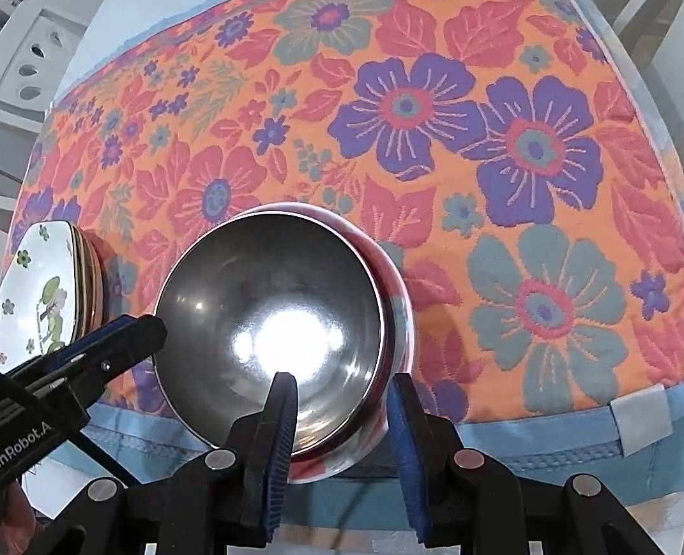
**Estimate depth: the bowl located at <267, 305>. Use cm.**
about 18.9 centimetres

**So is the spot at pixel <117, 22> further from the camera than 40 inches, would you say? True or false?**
false

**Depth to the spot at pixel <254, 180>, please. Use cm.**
about 29.2 centimetres

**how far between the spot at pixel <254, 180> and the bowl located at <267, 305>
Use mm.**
about 139 millimetres

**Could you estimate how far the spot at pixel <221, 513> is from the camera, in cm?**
about 6.5 centimetres

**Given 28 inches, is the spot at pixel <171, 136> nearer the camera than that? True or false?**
true

